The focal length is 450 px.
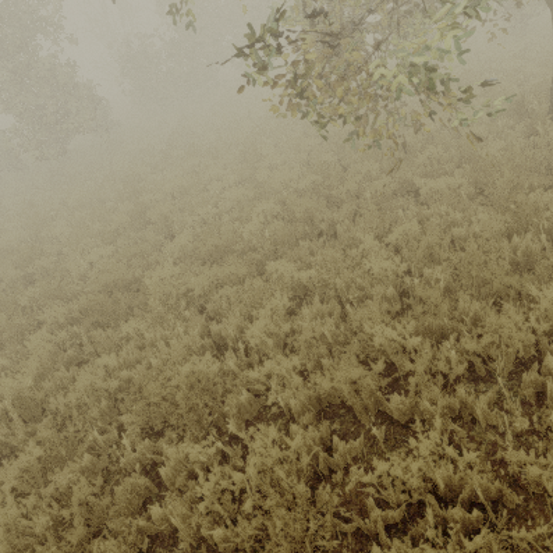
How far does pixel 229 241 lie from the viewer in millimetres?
7906

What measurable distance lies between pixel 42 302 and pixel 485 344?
24.6 feet

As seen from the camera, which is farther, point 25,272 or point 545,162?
point 25,272

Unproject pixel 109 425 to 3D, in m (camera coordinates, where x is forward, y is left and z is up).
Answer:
(5.65, 1.85, -1.66)

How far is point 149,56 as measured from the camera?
895 inches

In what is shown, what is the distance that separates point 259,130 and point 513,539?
1362 centimetres

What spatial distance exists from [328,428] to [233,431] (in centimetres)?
96

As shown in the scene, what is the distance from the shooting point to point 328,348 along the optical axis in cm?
539

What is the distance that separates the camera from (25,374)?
6439mm

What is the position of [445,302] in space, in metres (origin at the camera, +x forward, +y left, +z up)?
(4.57, -1.80, -0.27)

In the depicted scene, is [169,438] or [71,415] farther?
[71,415]

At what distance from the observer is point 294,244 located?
747cm

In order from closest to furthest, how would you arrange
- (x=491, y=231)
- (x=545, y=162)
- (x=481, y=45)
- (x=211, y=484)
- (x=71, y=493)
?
(x=211, y=484) → (x=71, y=493) → (x=491, y=231) → (x=545, y=162) → (x=481, y=45)

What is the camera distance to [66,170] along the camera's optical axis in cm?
1702

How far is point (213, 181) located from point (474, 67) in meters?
8.36

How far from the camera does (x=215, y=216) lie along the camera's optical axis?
9668 mm

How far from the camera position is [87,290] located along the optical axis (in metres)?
8.73

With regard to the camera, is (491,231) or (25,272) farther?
(25,272)

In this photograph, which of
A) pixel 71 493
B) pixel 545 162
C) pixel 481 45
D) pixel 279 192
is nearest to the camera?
pixel 71 493

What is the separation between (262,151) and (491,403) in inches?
369

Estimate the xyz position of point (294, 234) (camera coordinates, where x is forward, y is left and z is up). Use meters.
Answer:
(7.35, -0.33, 0.72)

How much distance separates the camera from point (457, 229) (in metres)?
6.07

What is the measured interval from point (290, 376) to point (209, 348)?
1.67 meters
